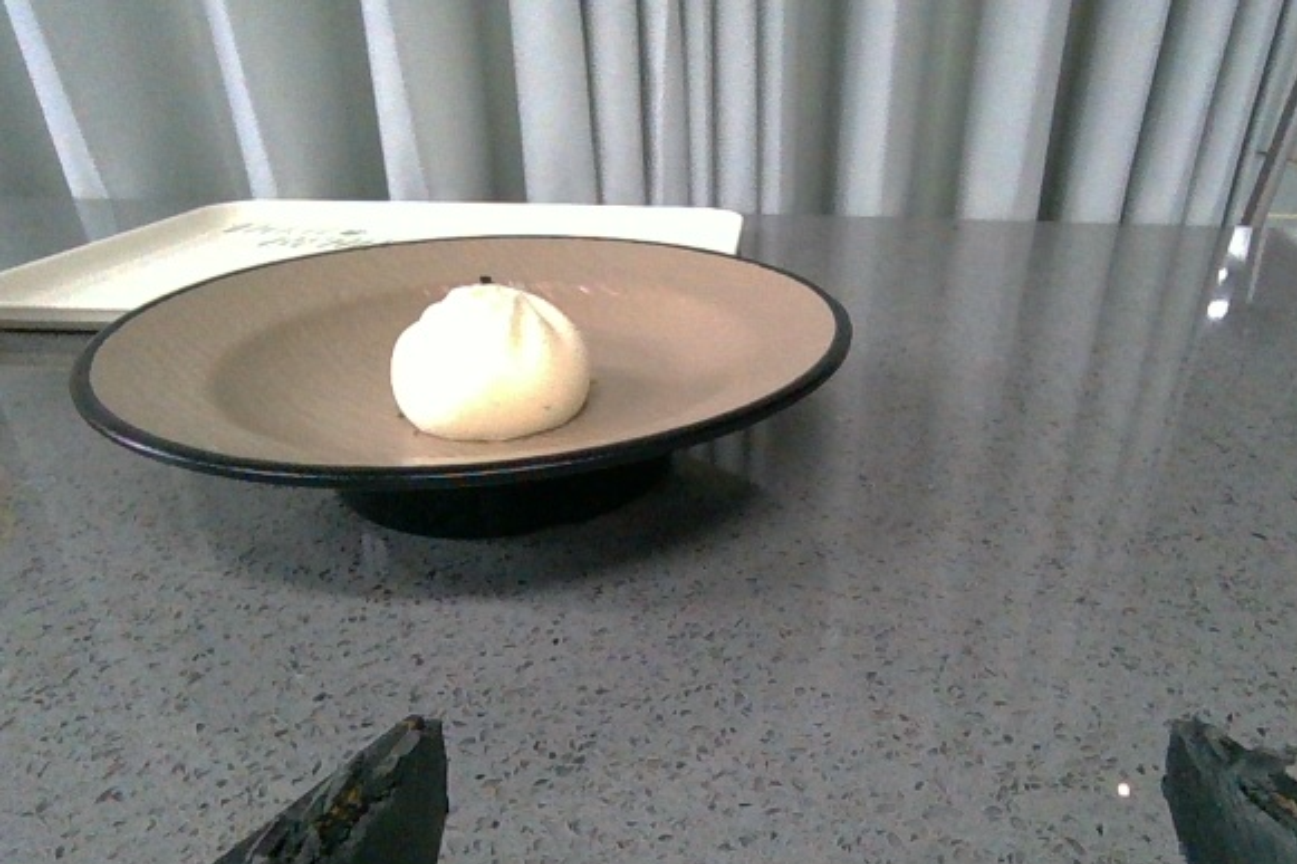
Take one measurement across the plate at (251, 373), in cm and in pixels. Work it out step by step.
Actual span ≈ 20.5 cm
Edges: (72, 387), (849, 338)
Span in pixels = √((849 − 72)² + (387 − 338)²) = 779 px
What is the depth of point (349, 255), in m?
0.34
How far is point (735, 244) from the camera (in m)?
0.55
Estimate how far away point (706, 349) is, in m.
0.31
